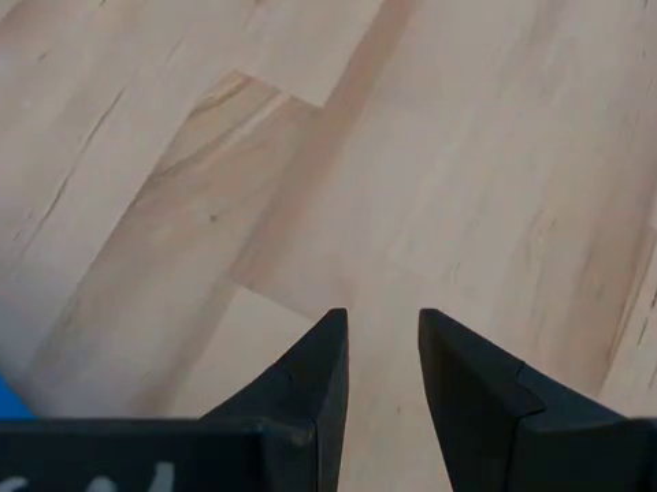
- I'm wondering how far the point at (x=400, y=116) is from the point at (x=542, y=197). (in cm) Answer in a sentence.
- The distance of the point at (x=542, y=197) from the point at (x=400, y=116) is about 6.5 cm.
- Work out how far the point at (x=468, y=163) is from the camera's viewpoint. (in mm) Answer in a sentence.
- The range from the camera to the point at (x=468, y=163) is 174 mm.
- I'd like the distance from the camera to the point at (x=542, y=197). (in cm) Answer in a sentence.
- The point at (x=542, y=197) is at a depth of 17.1 cm.
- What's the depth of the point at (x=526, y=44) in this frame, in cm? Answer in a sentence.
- In camera coordinates, the point at (x=526, y=44) has a depth of 19.0 cm.
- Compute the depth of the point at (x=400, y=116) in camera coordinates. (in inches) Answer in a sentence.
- The point at (x=400, y=116) is at a depth of 7.1 in.
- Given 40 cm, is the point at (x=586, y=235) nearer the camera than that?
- Yes
